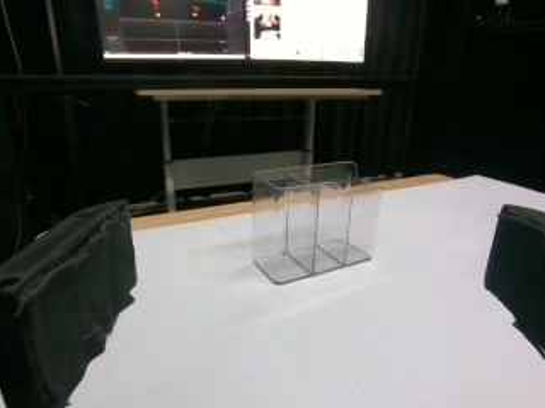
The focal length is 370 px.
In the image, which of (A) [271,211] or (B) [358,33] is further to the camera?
(B) [358,33]

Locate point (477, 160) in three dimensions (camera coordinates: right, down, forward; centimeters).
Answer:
(84.7, -17.9, 151.2)

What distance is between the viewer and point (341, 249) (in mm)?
394

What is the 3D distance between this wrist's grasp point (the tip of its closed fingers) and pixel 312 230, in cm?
25.4

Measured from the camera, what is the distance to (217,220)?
0.52 meters

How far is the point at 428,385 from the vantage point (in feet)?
0.83

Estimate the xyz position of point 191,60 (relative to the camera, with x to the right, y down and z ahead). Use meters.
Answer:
(-0.360, -0.640, 1.645)

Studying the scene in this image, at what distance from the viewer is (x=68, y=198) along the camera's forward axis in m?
1.92

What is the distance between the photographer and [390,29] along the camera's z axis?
7.987ft

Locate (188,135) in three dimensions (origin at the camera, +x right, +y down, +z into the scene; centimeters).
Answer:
(-48.2, -39.4, 212.1)

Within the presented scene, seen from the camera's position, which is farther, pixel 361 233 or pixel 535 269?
pixel 361 233

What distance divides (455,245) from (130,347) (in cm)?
38.6

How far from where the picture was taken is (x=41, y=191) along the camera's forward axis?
1764 millimetres

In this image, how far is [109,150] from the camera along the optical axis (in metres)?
2.15

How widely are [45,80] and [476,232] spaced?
43.73 inches

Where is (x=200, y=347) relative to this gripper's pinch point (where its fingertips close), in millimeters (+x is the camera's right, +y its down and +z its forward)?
(-66, 103, 170)

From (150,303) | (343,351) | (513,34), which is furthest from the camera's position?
(513,34)

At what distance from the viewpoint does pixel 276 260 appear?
369 mm

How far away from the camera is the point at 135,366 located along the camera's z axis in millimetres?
264

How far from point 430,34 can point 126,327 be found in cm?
162.4

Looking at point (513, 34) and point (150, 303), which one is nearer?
point (150, 303)

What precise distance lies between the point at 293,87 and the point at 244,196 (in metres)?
1.18

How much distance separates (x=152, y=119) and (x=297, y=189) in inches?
80.89

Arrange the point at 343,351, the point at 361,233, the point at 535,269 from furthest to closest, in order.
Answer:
the point at 361,233
the point at 343,351
the point at 535,269

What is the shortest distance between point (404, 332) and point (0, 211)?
140.0 cm

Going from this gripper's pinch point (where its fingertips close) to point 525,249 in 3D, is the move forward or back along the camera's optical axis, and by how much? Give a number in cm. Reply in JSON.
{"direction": "back", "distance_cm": 3.4}

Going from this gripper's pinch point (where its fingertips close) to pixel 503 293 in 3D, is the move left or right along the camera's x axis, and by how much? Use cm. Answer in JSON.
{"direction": "right", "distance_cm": 4.3}
